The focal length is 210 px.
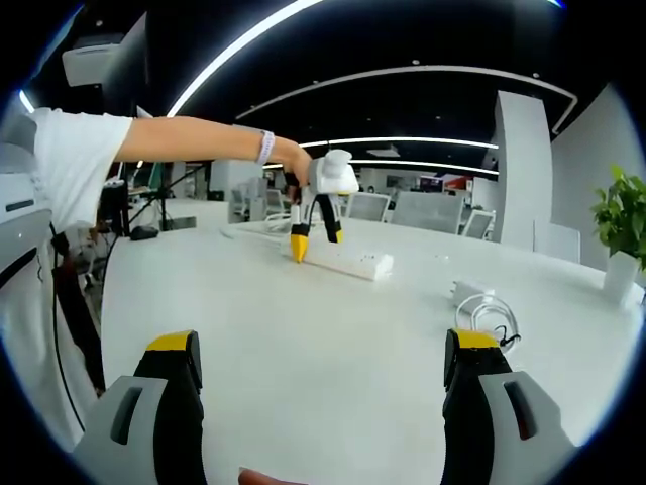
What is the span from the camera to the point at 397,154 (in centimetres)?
505.7

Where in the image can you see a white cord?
[247,234]

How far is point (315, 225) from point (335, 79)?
2.950 meters

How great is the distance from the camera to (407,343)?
17.5cm

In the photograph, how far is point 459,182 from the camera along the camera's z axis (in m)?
4.370

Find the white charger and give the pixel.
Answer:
(469, 294)

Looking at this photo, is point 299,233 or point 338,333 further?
point 299,233

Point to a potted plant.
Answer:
[621, 227]

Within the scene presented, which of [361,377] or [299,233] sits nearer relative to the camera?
[361,377]

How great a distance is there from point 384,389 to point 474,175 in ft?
19.447

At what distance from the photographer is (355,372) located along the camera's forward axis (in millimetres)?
141

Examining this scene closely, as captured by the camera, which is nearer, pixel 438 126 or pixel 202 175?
pixel 438 126

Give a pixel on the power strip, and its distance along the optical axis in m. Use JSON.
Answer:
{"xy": [348, 263], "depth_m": 0.342}

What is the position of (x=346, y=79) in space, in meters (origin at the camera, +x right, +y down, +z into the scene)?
(0.353, -2.364, 2.439)

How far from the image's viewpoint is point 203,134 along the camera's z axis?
270 mm

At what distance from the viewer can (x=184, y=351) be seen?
72mm

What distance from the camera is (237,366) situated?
0.442 ft

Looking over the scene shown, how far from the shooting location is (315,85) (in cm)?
271.9

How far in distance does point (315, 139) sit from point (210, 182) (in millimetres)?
2957

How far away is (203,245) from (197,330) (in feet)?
1.113

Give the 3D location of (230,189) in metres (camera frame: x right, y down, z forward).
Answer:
(-2.062, -1.173, 4.390)
